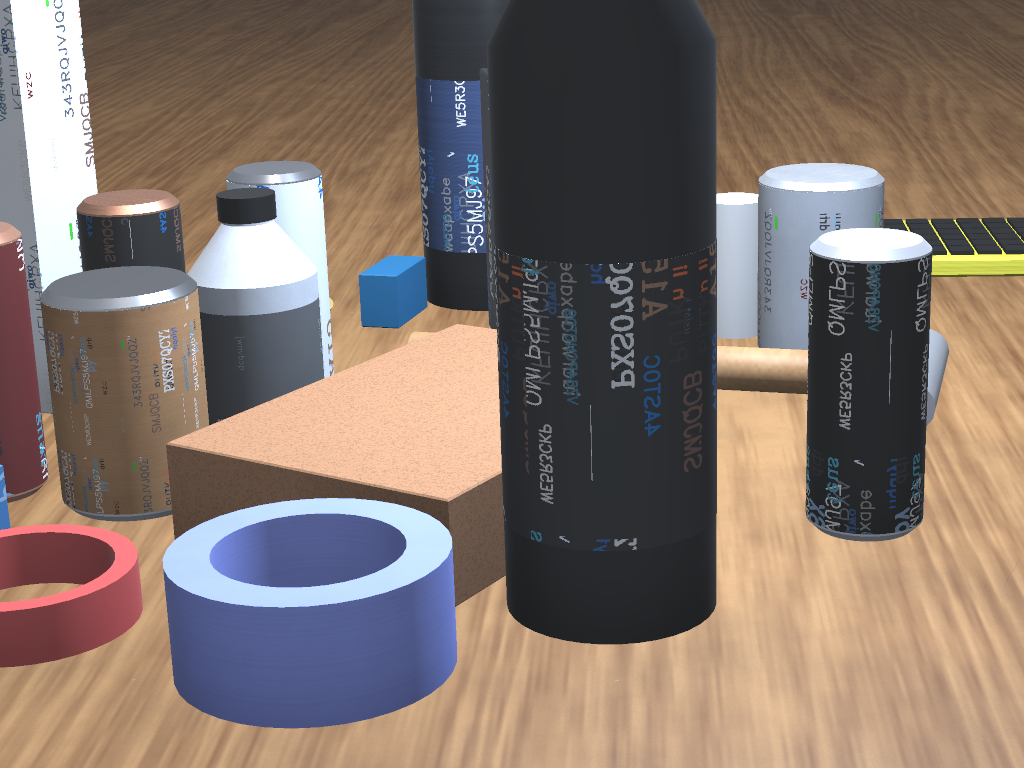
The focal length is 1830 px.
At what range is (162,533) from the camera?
0.862m

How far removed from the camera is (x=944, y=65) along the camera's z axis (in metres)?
2.375

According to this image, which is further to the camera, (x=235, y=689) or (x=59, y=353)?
(x=59, y=353)

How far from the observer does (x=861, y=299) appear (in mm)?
788

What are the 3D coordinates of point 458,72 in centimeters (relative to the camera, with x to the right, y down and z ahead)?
(-3.5, -20.3, 119.6)

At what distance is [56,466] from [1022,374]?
0.545 meters

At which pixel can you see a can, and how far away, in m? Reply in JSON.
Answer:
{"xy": [867, 382], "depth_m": 0.798}

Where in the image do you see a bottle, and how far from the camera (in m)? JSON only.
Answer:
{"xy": [255, 307], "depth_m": 0.920}

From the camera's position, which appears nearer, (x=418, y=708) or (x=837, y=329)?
(x=418, y=708)

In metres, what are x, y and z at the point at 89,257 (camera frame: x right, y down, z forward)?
(-0.218, -0.065, 0.946)

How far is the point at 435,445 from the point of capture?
0.819 m

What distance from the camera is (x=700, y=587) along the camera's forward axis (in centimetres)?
74.0

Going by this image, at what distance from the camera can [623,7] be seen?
66.5 centimetres

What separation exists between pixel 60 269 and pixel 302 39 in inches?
77.07

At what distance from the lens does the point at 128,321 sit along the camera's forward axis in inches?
33.36

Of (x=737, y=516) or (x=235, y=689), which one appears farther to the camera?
(x=737, y=516)

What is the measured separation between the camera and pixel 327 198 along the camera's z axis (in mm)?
1643

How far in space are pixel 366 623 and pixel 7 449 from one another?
309 mm

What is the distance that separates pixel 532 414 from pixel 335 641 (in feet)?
0.395
